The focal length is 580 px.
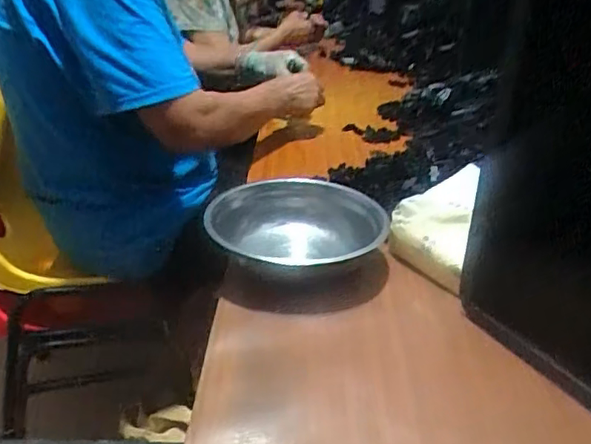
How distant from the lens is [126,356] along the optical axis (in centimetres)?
105.4

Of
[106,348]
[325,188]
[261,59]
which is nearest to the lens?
[325,188]

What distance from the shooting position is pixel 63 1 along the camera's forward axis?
28.57 inches

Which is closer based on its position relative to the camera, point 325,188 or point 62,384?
point 325,188

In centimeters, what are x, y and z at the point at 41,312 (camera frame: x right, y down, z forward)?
(-43.5, 15.5, 99.3)

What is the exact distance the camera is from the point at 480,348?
549 mm

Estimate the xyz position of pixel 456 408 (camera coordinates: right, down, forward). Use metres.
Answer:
(0.130, 0.150, 0.469)

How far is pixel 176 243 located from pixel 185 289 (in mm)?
96

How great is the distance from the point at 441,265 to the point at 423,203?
10.7 cm

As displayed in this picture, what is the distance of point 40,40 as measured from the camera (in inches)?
29.88

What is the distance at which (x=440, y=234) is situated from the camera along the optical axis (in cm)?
66.0

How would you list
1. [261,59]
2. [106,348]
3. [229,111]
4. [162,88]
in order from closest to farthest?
1. [162,88]
2. [229,111]
3. [106,348]
4. [261,59]

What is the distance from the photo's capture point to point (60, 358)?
102.5 cm

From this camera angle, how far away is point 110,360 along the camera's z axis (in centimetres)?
104.9

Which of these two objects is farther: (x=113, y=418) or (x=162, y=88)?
(x=113, y=418)

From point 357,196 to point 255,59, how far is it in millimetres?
643

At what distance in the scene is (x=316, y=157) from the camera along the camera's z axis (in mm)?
1087

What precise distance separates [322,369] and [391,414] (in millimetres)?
73

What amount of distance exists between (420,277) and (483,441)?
0.24 m

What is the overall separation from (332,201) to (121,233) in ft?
1.39

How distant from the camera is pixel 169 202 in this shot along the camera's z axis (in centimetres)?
96.2

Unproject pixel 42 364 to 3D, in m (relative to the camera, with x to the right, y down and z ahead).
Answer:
(-0.447, 0.251, 1.027)

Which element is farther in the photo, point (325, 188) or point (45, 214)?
point (45, 214)
